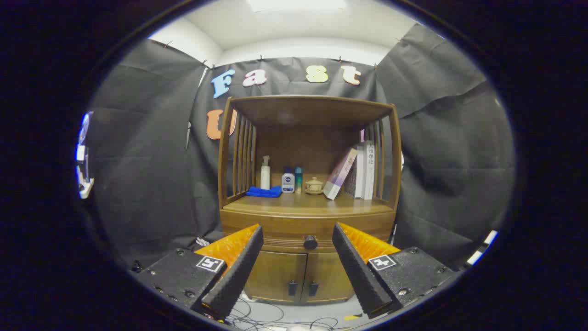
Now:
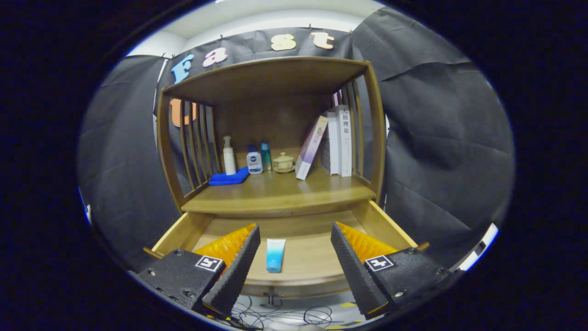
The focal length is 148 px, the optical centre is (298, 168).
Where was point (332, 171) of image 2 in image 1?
[356, 195]
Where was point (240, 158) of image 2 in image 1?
[275, 178]
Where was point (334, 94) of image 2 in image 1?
[362, 129]
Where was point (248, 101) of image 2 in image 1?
[289, 129]
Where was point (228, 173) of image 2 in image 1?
[263, 187]
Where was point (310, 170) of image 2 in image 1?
[339, 192]
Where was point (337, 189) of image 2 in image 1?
[361, 207]
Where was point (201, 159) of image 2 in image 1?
[243, 171]
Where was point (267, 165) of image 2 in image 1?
[298, 187]
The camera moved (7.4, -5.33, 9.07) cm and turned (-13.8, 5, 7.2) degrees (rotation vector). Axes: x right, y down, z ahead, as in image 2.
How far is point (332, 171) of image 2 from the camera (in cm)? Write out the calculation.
In image 1: (356, 195)
Lens distortion: too large to triangulate
Depth ~ 50.7 cm
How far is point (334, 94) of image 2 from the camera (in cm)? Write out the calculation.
In image 1: (362, 129)
Lens distortion: too large to triangulate
Depth ~ 55.2 cm
